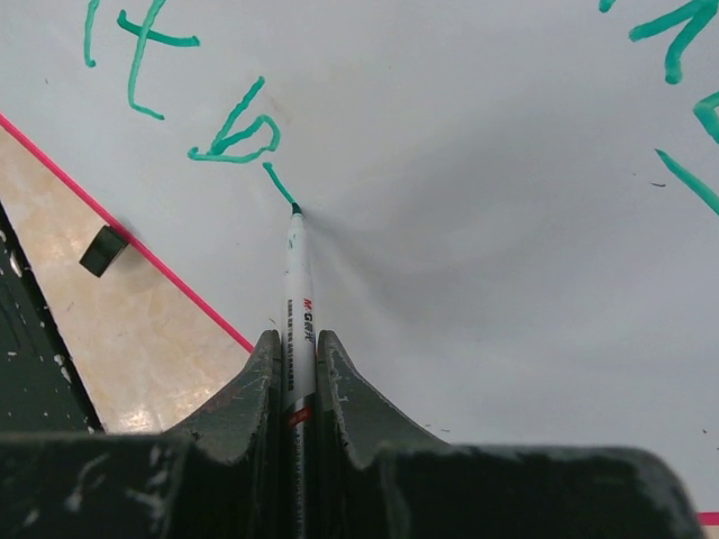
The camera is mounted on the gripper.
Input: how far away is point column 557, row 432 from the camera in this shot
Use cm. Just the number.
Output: 19.7
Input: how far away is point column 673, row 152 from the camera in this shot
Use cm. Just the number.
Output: 12.1
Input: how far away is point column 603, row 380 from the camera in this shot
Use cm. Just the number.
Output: 17.1
